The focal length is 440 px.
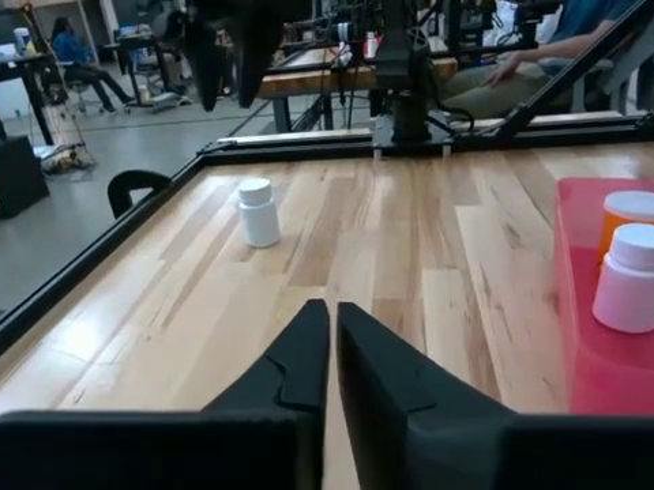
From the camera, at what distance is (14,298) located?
2.040m

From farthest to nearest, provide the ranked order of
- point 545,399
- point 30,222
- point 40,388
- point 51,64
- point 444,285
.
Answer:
point 51,64
point 30,222
point 444,285
point 40,388
point 545,399

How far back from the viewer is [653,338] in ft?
1.071

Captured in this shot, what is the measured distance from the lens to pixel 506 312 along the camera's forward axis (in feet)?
1.200

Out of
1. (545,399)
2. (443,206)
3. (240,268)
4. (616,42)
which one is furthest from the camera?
(616,42)

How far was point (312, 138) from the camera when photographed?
0.820 m

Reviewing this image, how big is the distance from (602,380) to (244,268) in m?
0.326

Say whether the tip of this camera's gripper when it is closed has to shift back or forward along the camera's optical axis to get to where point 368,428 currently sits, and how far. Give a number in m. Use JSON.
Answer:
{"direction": "back", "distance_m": 0.034}

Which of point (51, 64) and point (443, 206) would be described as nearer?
point (443, 206)

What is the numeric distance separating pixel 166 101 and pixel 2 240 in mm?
3453

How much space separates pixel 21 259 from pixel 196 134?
2.524 metres

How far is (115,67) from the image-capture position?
5.404 meters

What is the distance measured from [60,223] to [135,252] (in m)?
2.786

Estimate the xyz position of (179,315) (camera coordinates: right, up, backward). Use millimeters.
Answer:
(-137, -65, -399)

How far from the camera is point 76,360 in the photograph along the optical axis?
35.4 centimetres

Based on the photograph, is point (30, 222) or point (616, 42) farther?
point (30, 222)

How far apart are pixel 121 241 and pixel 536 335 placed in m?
0.471

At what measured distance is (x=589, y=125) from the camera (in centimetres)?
72.0

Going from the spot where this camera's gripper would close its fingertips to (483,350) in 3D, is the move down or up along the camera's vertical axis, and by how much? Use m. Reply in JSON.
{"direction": "down", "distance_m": 0.057}

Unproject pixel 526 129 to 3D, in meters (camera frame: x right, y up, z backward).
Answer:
(0.321, 0.186, -0.736)

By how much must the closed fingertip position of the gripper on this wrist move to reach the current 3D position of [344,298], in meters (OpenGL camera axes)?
(0.012, -0.028, -0.292)

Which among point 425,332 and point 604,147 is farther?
point 604,147

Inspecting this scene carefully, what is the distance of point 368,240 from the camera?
491 mm

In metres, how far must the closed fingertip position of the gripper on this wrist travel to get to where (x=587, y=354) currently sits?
0.180

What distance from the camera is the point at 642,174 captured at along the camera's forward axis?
0.576 metres

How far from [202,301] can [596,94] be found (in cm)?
213.1

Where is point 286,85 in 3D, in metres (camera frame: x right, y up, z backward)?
(-0.162, 0.632, -1.740)
